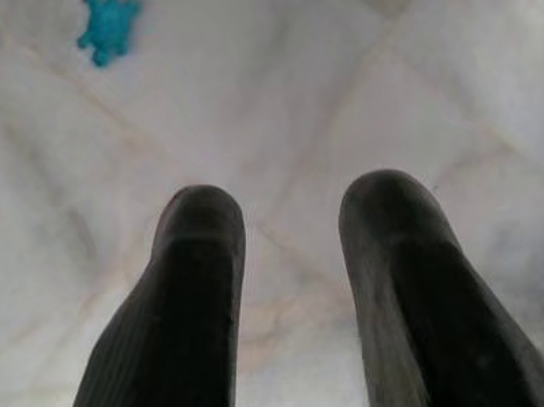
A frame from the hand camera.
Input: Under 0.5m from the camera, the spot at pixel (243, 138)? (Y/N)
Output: N.
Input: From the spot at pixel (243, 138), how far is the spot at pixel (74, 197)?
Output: About 0.227m.
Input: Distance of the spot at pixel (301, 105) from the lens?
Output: About 0.672m.
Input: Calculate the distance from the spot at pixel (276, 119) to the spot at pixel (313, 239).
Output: About 0.152m.
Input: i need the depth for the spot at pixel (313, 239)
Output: About 0.671m.
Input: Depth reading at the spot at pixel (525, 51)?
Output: About 0.650m.
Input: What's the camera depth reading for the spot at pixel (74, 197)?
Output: About 0.695m.
